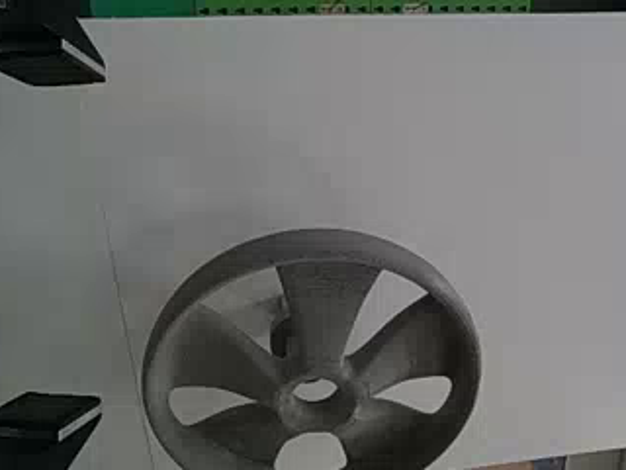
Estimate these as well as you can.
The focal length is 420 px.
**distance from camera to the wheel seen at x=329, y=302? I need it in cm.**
33.9 cm.

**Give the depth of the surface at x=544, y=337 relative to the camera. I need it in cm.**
55.7 cm.

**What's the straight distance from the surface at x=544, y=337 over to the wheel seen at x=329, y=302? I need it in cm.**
37.3 cm.

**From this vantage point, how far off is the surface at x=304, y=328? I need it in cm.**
34.7 cm.

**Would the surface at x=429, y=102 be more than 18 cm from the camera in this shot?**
Yes.

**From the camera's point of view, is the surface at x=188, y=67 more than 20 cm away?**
Yes.

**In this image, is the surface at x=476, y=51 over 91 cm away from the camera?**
No.

